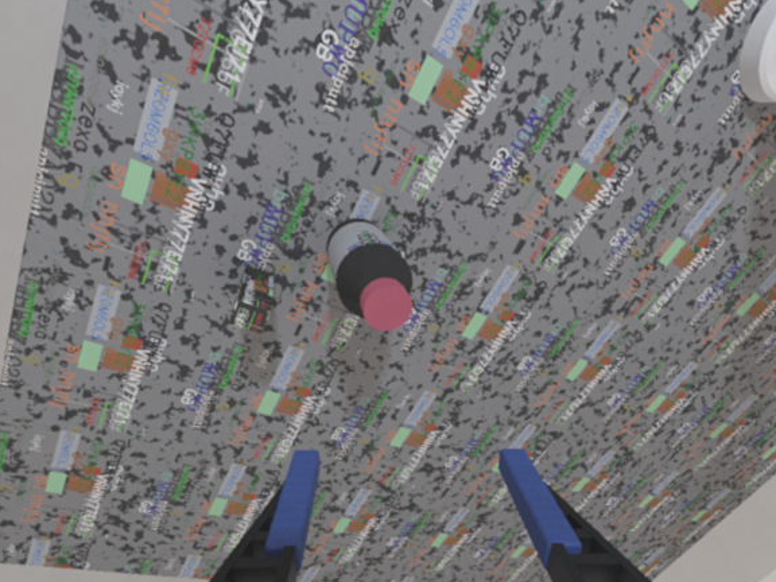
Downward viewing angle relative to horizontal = 63°
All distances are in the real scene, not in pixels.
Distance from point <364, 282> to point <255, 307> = 82 millimeters
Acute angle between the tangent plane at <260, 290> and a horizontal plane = 90°
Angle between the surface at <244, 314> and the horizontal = 0°
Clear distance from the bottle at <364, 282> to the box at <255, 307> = 48 millimeters
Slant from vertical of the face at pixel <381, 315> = 90°
